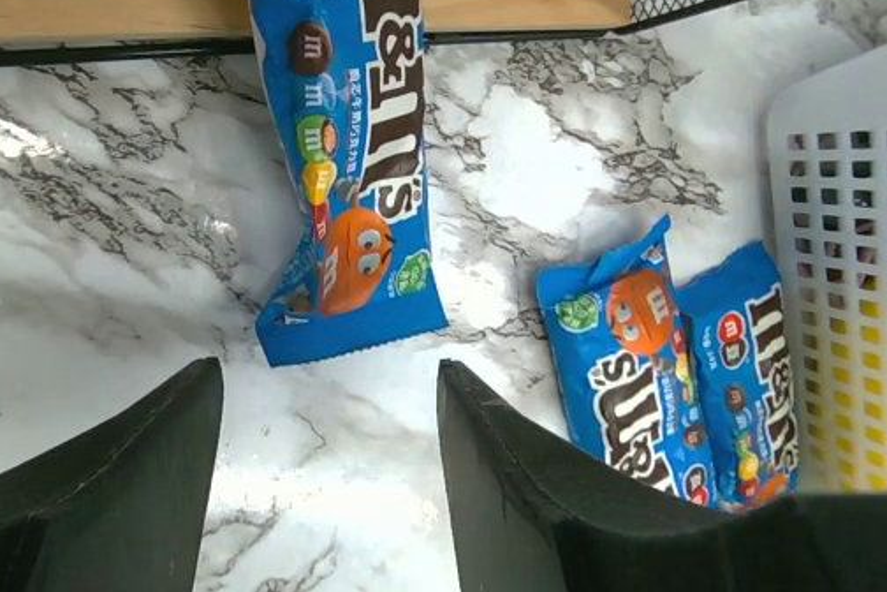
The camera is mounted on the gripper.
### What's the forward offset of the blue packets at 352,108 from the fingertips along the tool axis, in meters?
The forward offset of the blue packets at 352,108 from the gripper's fingertips along the gripper's axis is 0.056 m.

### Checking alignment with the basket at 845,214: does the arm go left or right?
For alignment with the basket at 845,214, the direction of travel is right.

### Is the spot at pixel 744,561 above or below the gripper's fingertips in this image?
In the image, the spot at pixel 744,561 is below the gripper's fingertips.

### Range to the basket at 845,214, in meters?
In this image, the depth of the basket at 845,214 is roughly 0.251 m.

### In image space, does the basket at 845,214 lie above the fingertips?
Yes.

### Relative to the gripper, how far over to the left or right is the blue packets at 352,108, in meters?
The left/right gap between the gripper fingers and the blue packets at 352,108 measures 0.006 m to the right.

